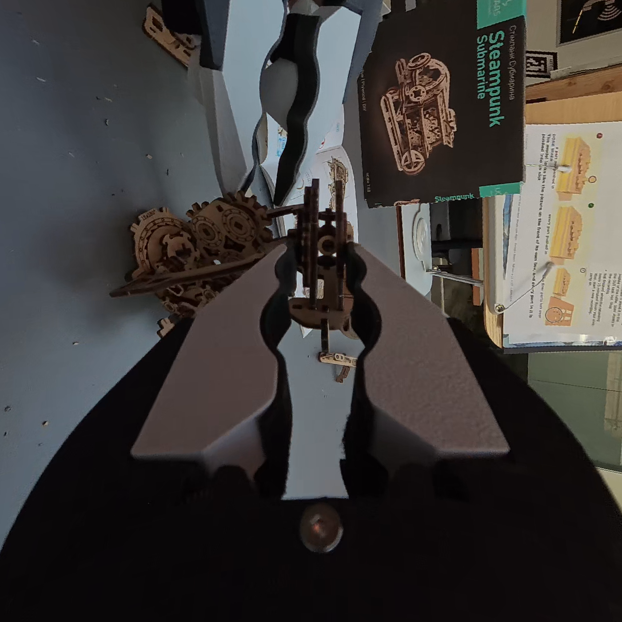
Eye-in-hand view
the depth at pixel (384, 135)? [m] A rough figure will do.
0.39 m

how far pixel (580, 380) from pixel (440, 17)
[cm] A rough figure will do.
477 cm

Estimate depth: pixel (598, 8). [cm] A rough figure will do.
309 cm

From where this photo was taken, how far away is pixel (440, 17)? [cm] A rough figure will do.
32 cm

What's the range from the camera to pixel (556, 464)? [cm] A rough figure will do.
6 cm

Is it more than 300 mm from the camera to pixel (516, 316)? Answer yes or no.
yes

